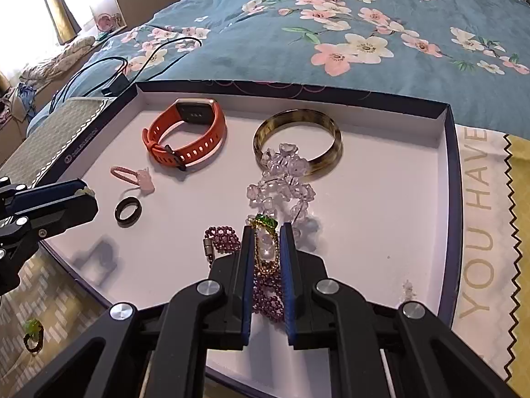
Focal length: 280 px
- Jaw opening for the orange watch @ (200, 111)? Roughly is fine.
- About 7 cm.
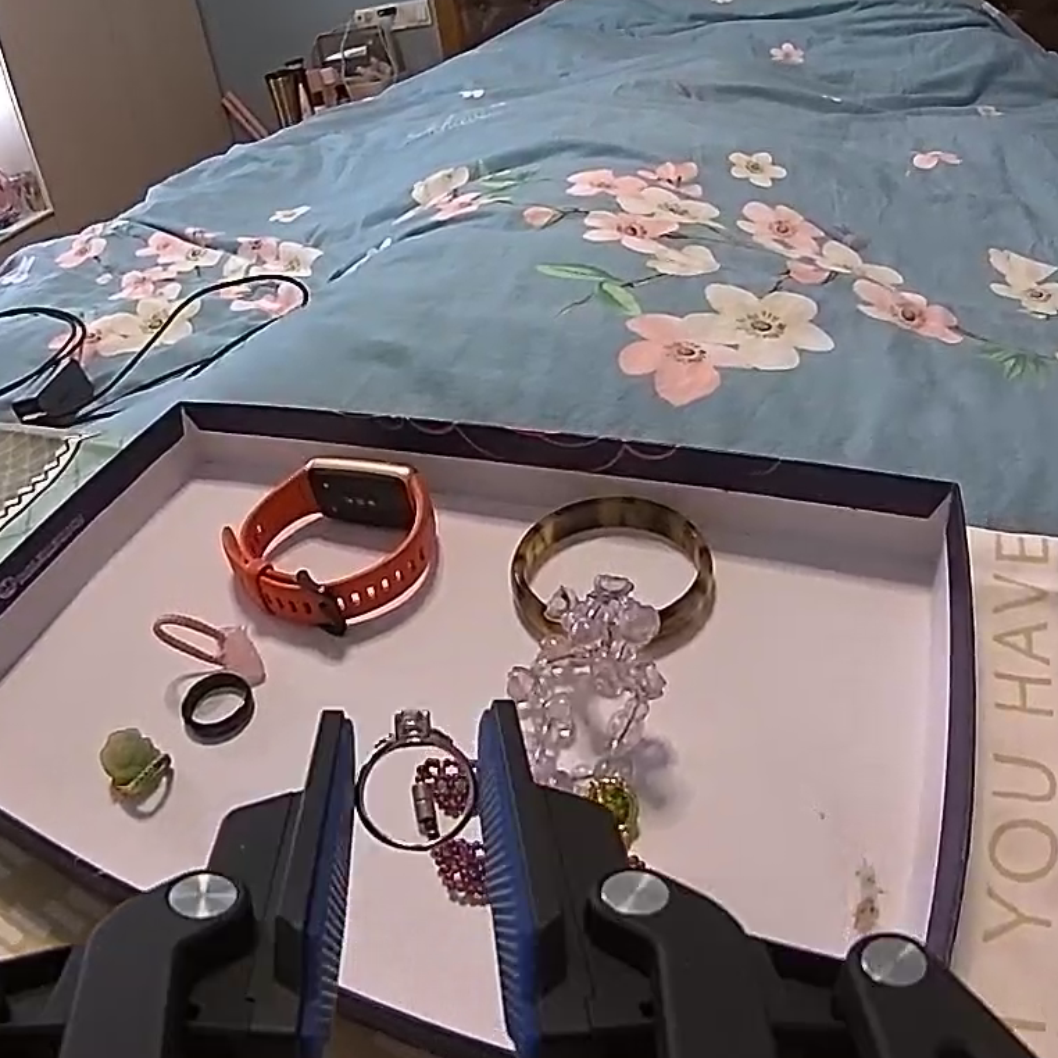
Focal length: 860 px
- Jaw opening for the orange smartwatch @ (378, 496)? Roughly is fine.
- About 7 cm.
